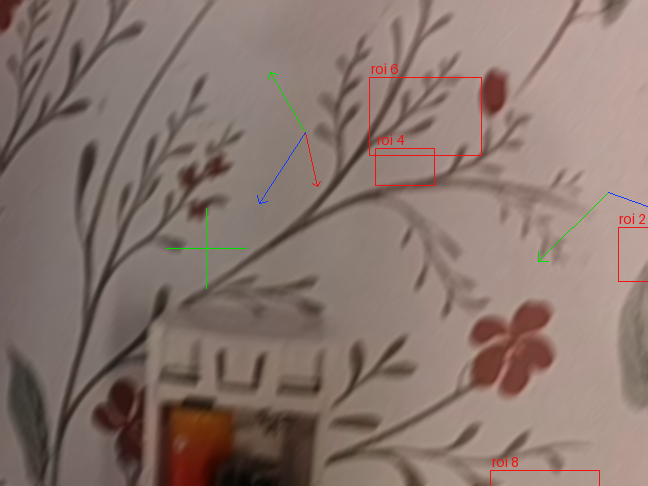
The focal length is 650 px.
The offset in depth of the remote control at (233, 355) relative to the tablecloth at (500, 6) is -2 cm.
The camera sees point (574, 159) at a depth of 12 cm.
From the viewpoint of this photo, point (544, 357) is 12 cm away.
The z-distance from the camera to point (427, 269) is 12 cm.
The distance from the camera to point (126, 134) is 12 cm.
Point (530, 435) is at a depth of 12 cm.
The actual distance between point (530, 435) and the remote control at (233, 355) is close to 6 cm.
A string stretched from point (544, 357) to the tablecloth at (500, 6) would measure 7 cm.
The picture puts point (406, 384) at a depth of 12 cm.
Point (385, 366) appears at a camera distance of 12 cm.
